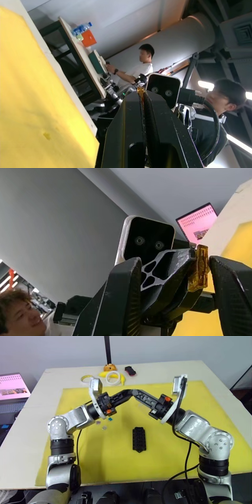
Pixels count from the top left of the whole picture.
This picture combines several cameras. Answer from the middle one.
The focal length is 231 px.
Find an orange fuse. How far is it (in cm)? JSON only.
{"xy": [201, 267], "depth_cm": 9.6}
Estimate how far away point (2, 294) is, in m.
0.867
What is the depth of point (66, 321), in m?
0.134
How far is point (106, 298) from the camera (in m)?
0.068
